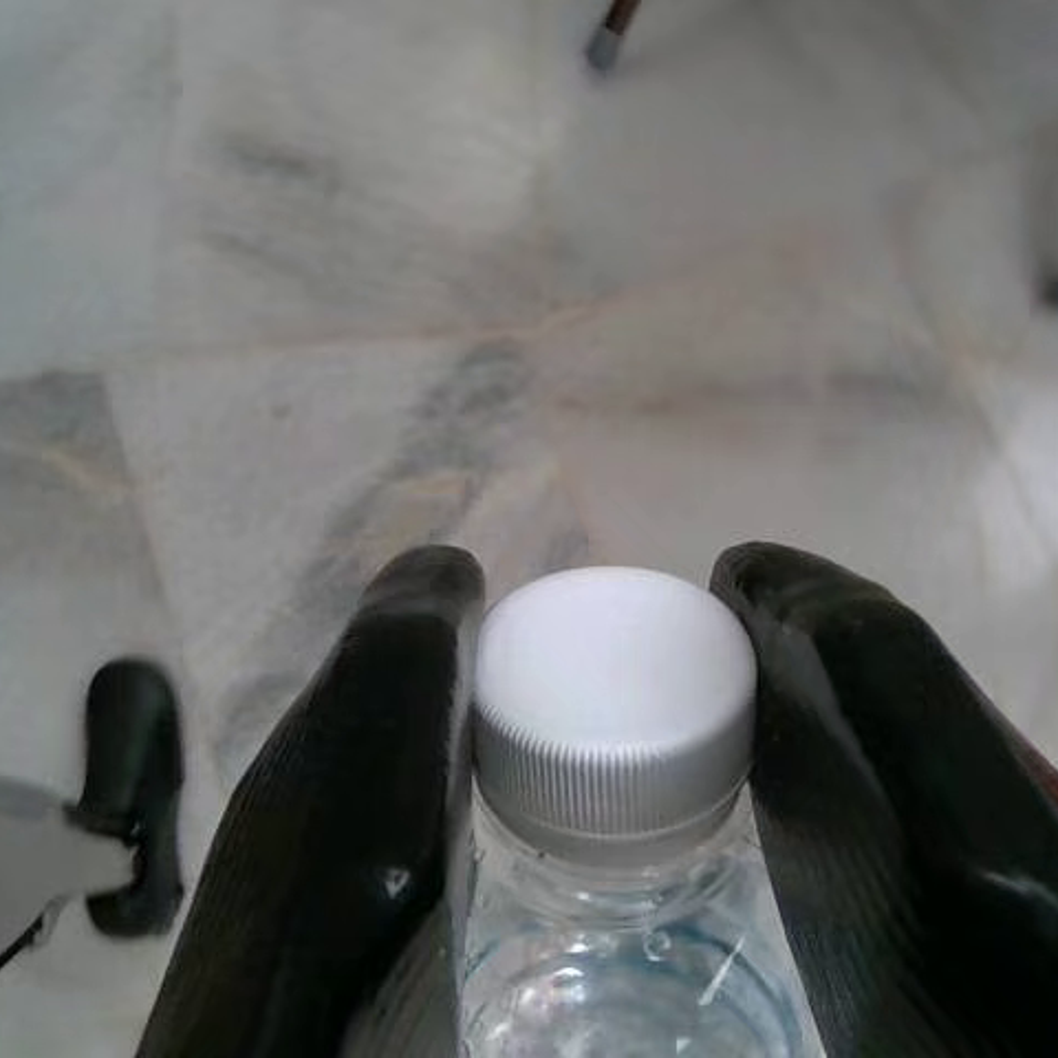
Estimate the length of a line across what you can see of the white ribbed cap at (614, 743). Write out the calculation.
Actual span ~ 2.9 cm
Opposite edges: (614, 567), (614, 862)
Apparent span = 862 - 567 = 295 px
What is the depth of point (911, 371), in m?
0.691
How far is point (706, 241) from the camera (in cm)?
73.7
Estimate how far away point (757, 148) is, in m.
0.784
